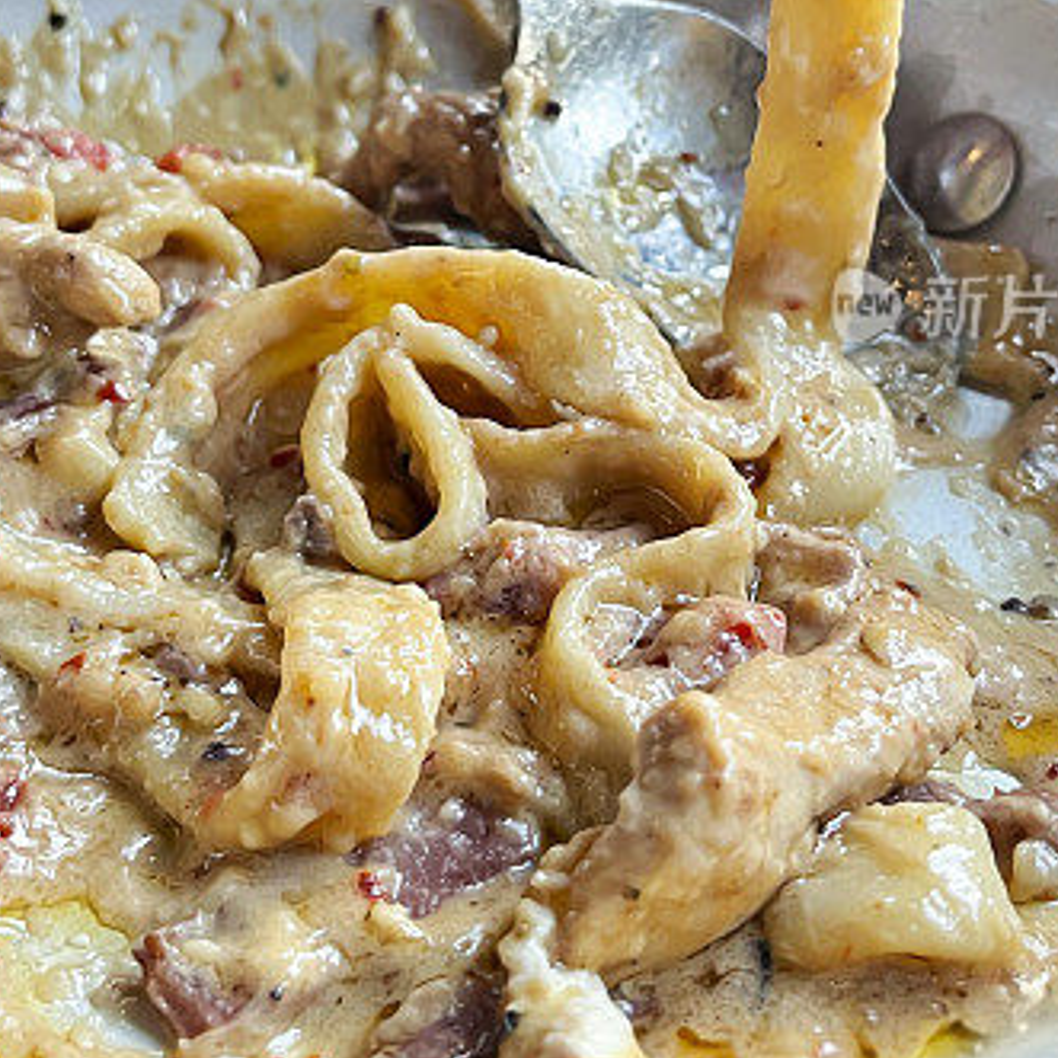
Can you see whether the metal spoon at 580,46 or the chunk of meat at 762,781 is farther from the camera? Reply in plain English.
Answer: The metal spoon, it's more distant.
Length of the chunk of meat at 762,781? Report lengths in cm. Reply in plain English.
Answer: Around 4.7 centimetres long.
